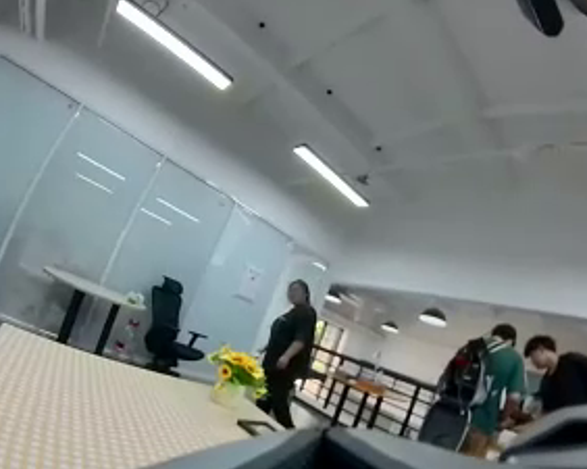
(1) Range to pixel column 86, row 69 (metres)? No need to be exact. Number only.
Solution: 3.00
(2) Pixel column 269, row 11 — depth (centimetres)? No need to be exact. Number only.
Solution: 287
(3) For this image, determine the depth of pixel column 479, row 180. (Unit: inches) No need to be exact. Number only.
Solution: 155
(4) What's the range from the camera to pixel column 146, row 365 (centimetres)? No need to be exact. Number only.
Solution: 319
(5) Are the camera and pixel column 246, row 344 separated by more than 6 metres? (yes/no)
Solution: no
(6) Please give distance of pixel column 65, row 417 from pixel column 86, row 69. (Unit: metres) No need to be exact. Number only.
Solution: 3.84
